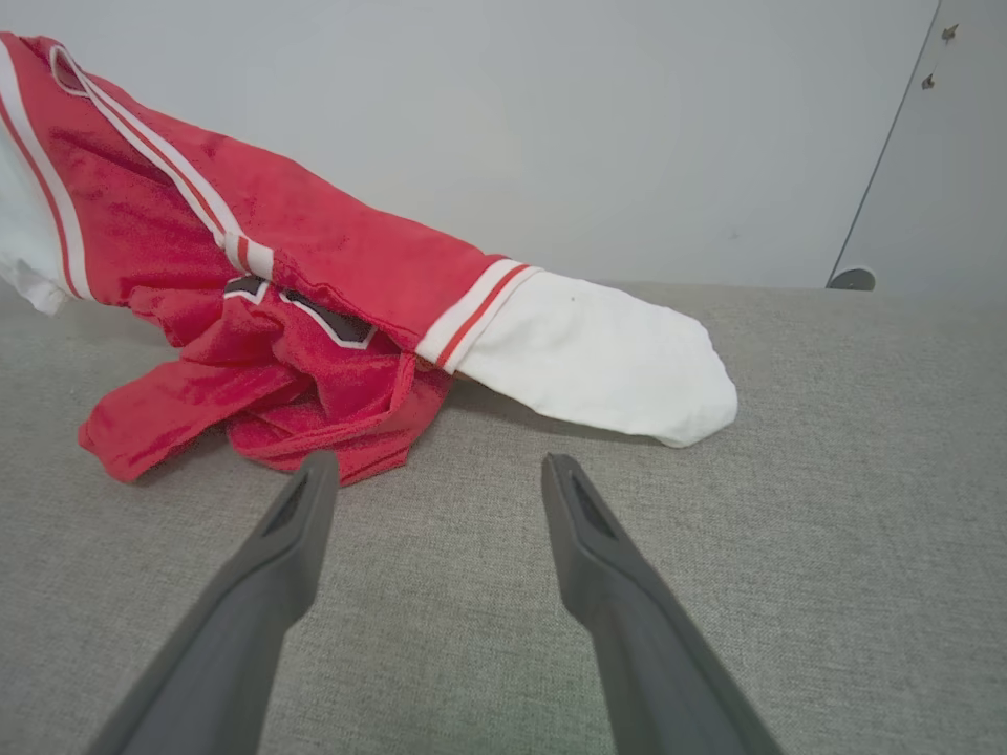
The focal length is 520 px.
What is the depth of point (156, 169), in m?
0.245
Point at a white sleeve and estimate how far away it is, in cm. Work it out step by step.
Location: (585, 352)
Opposite edges: (486, 327), (735, 394)
Apparent size = √((735 − 486)² + (394 − 327)²) = 258 px
True size ≈ 11.0 cm
Distance = focal length × true size ÷ apparent size = 520 × 11.0 ÷ 258 = 22.2 cm
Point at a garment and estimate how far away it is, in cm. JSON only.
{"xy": [137, 213], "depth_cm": 25.7}
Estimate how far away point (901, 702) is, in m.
0.146
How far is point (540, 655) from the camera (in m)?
0.165
